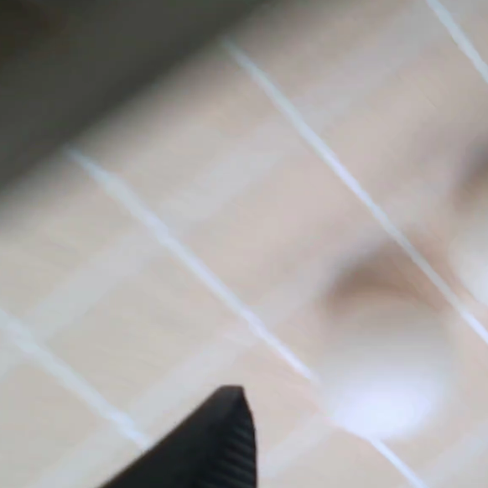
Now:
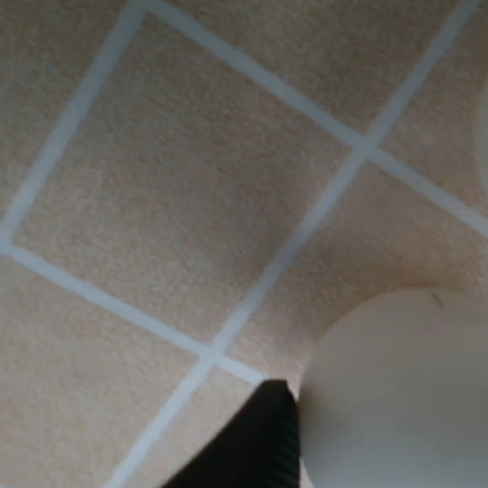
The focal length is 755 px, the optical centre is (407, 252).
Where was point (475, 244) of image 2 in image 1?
[434, 292]
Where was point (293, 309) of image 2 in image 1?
[320, 308]
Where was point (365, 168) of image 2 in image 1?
[385, 235]
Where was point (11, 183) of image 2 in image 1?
[183, 198]
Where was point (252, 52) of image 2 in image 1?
[343, 160]
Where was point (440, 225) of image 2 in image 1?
[418, 276]
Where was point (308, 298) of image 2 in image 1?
[331, 303]
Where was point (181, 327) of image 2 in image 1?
[251, 305]
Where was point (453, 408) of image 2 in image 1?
[418, 370]
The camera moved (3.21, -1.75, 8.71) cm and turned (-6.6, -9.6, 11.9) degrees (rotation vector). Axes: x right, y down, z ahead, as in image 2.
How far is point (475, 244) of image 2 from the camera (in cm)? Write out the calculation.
In image 1: (434, 292)
Lens distortion: small
Without the rotation = (434, 292) rotated by (6.6, 9.6, -11.9) degrees = (561, 185)
Disparity in x = 561 - 475 = 86 px
Pixels from centre = 561 - 407 = 154 px
Depth = (focal length * move right - pixels from centre * move ahead) / disparity = (755 * 3.21 - 154 * 8.71) / 86 = (2423.55 - 1341.34) / 86 = 1082.21 / 86 = 12.6 cm
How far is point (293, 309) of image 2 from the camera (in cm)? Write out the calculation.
In image 1: (320, 308)
Lens distortion: small
Without the rotation = (320, 308) rotated by (6.6, 9.6, -11.9) degrees = (451, 225)
Disparity in x = 451 - 293 = 158 px
Pixels from centre = 451 - 407 = 44 px
Depth = (focal length * move right - pixels from centre * move ahead) / disparity = (755 * 3.21 - 44 * 8.71) / 158 = (2423.55 - 383.24) / 158 = 2040.31 / 158 = 12.9 cm
